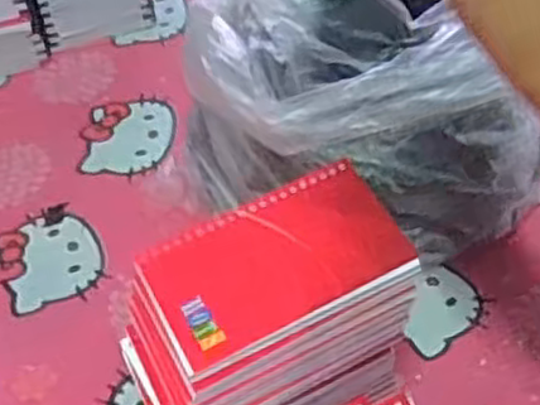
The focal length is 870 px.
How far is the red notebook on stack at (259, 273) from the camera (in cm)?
46.3
